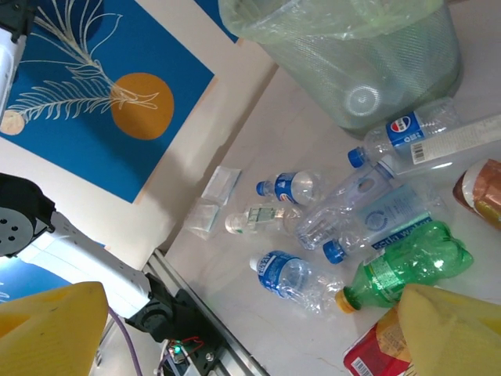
In image terms, the vertical direction the green bottle must move to reach the blue label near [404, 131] is up.
Direction to move the gripper sideways, toward the green bottle: right.
The gripper backs away from the blue label by moving to the left.
